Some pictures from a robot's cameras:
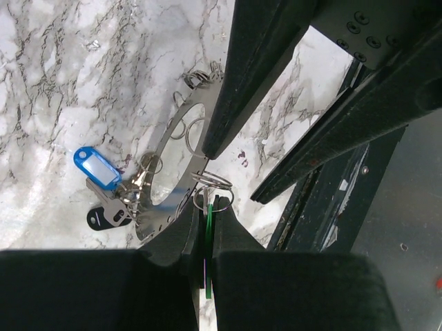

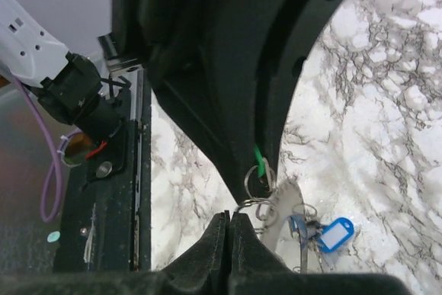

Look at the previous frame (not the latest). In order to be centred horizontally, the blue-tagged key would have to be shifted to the right.
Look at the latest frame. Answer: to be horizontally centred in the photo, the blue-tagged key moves left.
